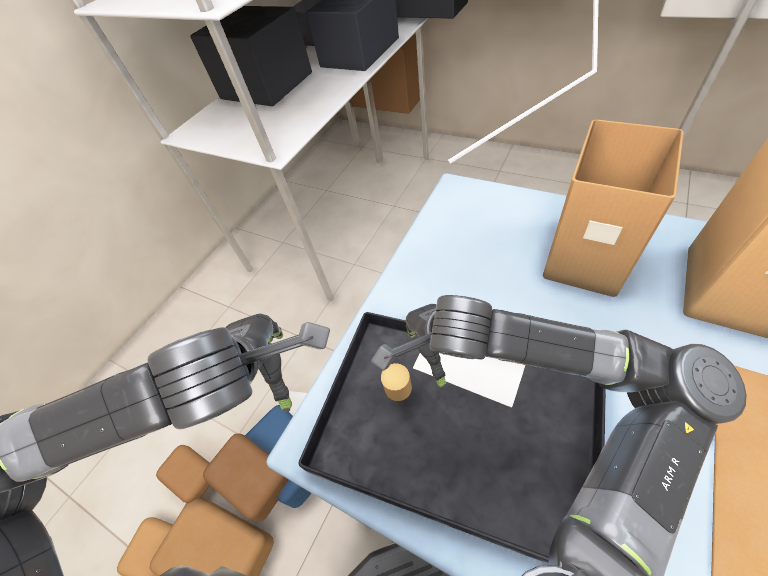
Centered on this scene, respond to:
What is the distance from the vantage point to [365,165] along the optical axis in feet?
8.65

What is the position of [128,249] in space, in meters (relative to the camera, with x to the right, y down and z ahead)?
(-1.241, -0.187, 1.857)

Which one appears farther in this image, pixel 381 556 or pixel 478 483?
pixel 381 556

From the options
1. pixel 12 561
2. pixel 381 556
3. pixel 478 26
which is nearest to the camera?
pixel 12 561

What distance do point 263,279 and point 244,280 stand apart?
4.43 inches

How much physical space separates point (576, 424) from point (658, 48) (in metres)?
2.03

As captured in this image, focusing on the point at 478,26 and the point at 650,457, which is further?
the point at 478,26

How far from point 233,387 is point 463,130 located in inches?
105.60

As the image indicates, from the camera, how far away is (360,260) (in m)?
2.11

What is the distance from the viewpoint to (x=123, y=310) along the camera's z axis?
1923 mm

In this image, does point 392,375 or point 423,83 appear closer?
point 392,375

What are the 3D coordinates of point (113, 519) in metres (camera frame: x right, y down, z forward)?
(-1.044, 0.893, 1.475)

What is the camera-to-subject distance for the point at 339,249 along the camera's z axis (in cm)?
218.4

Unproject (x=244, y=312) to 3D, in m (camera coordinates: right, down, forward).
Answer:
(-0.731, 0.128, 2.002)

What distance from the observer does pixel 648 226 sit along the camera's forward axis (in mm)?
721

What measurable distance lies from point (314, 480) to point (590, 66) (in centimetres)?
234.8

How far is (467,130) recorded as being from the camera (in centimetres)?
262.6

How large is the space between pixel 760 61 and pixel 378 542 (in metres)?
2.58

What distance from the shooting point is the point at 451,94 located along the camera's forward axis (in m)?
2.48

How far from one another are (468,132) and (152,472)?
2.61m

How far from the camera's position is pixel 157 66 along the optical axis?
1.73 m

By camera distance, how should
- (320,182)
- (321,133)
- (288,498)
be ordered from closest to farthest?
(288,498) → (320,182) → (321,133)

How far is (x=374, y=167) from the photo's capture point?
8.561ft
